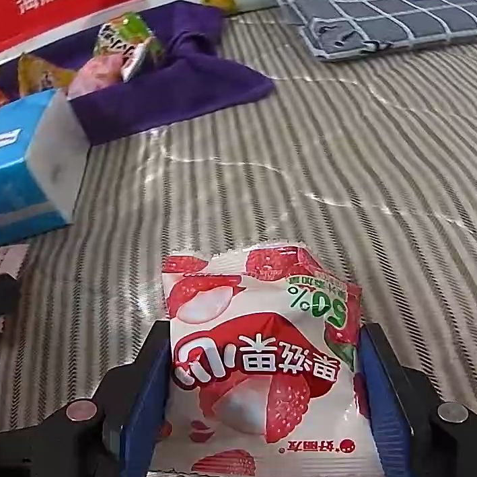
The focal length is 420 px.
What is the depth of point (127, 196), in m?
0.234
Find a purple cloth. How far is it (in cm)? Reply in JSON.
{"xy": [193, 83], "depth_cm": 27.0}
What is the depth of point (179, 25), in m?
0.368
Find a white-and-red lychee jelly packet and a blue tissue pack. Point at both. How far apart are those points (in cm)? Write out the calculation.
White-and-red lychee jelly packet: pixel (268, 398), depth ≈ 9.4 cm
Blue tissue pack: pixel (3, 177), depth ≈ 18.5 cm
Gap across the image ≈ 15.5 cm
Depth gap = 18.5 - 9.4 = 9.1 cm
Straight-line distance = √(gap across the image² + depth gap²) = √(15.5² + 9.1²) = 18.0 cm
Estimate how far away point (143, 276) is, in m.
0.188
